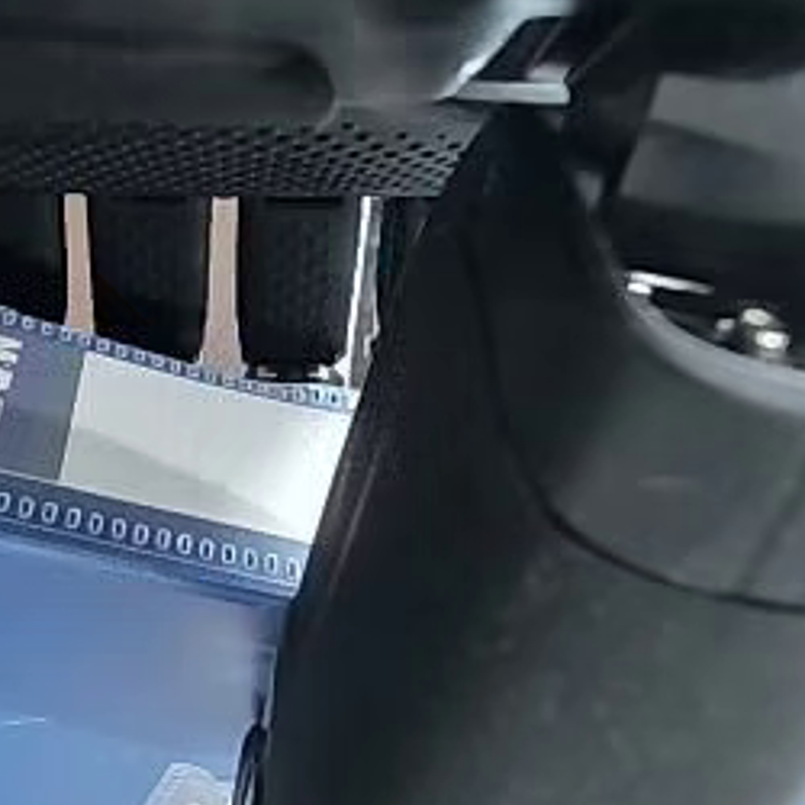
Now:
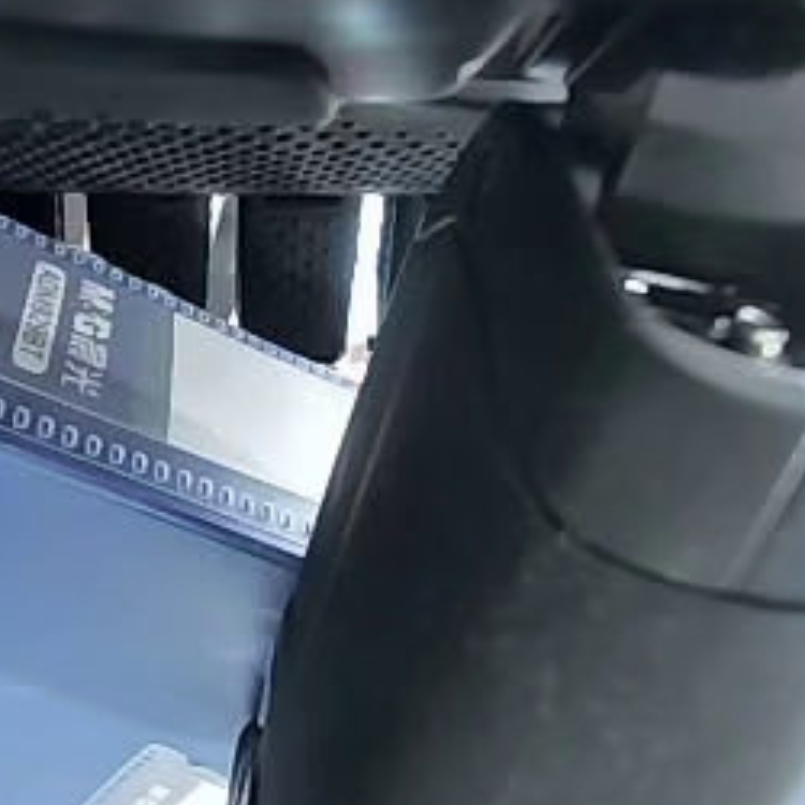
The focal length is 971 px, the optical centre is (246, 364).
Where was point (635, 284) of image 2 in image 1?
on the gripper
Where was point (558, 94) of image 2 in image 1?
on the gripper
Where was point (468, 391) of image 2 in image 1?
on the gripper
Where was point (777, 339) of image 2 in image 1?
on the gripper
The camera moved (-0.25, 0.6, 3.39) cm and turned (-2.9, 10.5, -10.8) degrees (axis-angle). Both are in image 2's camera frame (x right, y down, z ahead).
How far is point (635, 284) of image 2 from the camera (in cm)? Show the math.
In image 1: it moves with the camera, so can't triangulate
Depth ≈ 5.8 cm
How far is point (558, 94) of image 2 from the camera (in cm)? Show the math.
In image 1: it moves with the camera, so can't triangulate
Depth ≈ 6.2 cm
